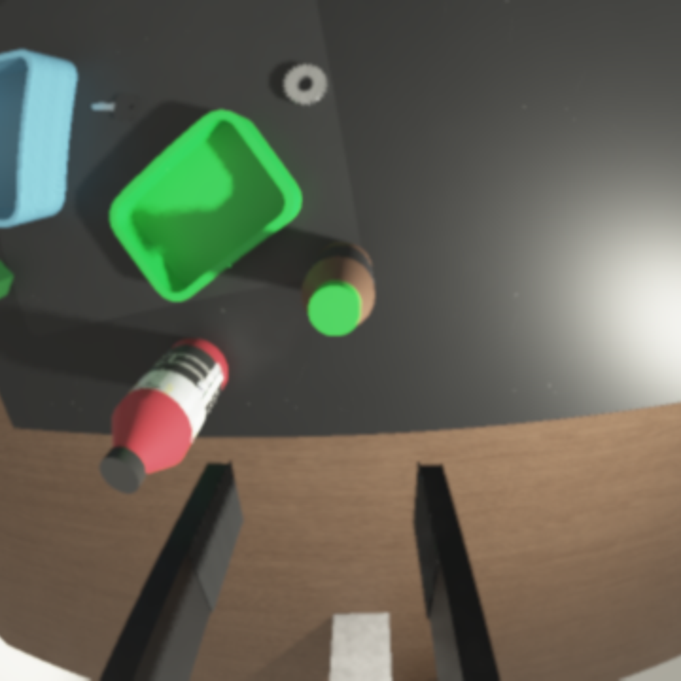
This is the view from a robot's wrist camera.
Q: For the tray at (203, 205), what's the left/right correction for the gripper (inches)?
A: 4.7in left, more or less.
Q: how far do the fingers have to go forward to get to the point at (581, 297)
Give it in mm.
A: Approximately 255mm.
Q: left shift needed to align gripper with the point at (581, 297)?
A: nope
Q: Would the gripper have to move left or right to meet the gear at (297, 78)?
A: The gear at (297, 78)? left.
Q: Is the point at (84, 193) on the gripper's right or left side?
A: Going by the photo, left.
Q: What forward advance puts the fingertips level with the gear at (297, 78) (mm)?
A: Estimated 233mm.
